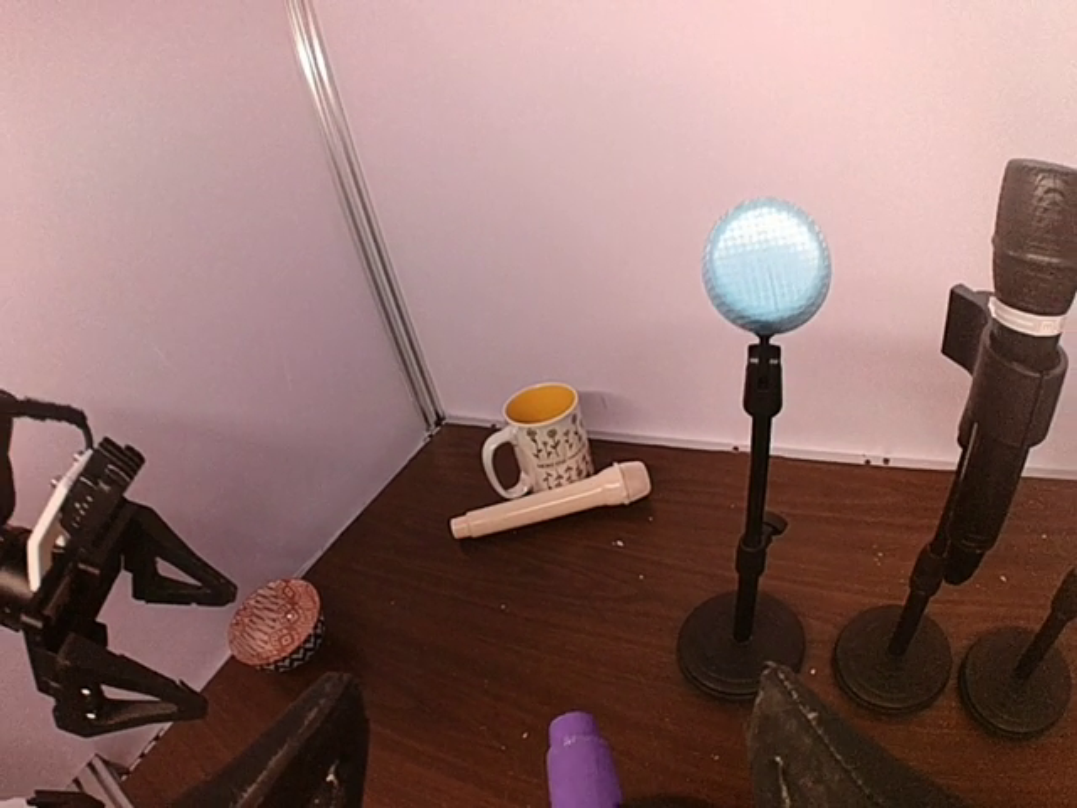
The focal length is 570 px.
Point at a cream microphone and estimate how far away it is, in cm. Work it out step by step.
Location: (623, 483)
Edges: (457, 538), (647, 475)
Span in the image = √((647 − 457)² + (538 − 475)²) = 200 px
Actual span ≈ 23.0 cm
Distance = focal length × actual span / span in the image = 570 × 23.0 / 200 = 65.5 cm
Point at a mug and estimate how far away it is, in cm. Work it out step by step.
Location: (547, 436)
Edges: (483, 452), (583, 427)
Span in the image = √((583 − 483)² + (452 − 427)²) = 103 px
Actual span ≈ 11.5 cm
Distance = focal length × actual span / span in the image = 570 × 11.5 / 103 = 63.6 cm
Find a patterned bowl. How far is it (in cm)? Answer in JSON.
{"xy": [278, 627], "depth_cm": 56.2}
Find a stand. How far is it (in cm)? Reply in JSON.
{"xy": [737, 632], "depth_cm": 43.6}
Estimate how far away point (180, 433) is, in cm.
56.2
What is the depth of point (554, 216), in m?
0.657
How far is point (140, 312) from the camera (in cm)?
50.8
